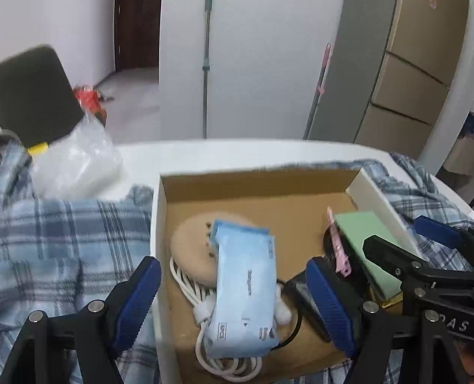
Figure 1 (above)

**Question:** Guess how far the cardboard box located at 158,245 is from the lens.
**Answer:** 159 millimetres

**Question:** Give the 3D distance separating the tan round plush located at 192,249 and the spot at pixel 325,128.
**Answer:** 1279 millimetres

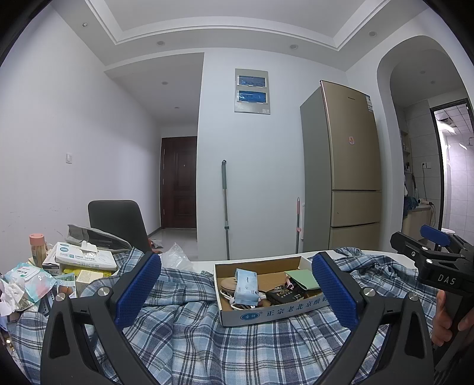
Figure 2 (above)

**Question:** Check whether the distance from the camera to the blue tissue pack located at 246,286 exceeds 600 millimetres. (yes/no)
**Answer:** no

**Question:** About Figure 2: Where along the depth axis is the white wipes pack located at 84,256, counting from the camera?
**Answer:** 309 millimetres

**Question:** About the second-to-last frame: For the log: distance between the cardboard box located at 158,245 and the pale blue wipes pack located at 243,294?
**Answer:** 75 millimetres

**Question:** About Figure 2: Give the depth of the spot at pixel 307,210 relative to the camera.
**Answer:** 1498 millimetres

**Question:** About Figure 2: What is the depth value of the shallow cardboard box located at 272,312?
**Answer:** 256 millimetres

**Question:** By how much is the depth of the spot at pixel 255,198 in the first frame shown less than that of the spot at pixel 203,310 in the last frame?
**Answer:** 40 millimetres

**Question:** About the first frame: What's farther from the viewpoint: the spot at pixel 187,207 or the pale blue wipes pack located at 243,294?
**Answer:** the spot at pixel 187,207

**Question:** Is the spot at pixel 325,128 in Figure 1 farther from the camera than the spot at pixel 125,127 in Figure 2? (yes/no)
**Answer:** no

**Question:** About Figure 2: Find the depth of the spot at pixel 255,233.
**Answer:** 1533 millimetres

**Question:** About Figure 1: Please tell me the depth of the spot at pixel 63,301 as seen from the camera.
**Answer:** 118 millimetres

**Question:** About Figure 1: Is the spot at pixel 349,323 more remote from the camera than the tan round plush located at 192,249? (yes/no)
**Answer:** no

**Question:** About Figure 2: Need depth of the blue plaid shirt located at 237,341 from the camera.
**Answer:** 215 millimetres

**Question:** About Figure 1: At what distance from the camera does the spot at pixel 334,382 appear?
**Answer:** 122 millimetres

